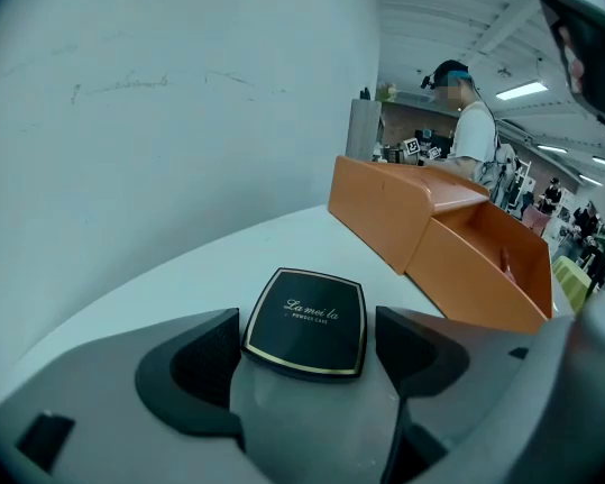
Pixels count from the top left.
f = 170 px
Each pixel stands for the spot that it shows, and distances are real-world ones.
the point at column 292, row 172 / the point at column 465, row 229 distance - 364 mm
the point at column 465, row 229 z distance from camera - 212 mm
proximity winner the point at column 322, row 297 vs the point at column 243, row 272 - the point at column 322, row 297
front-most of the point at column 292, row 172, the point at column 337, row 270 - the point at column 337, row 270
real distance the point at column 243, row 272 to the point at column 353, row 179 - 155 mm
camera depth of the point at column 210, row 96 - 138 mm
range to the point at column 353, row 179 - 185 mm
